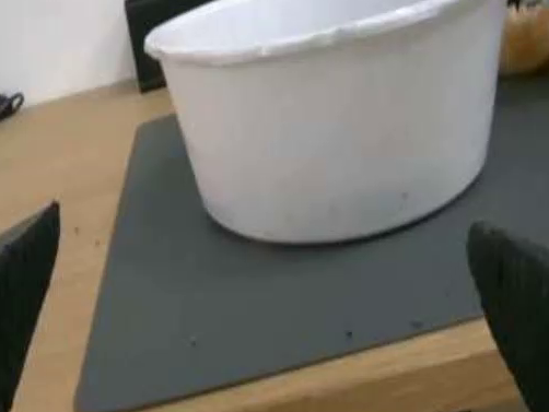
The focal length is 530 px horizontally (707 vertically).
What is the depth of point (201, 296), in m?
0.29
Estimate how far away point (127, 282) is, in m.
0.32
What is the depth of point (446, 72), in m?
0.26
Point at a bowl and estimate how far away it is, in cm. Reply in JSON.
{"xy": [341, 116], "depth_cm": 26.0}
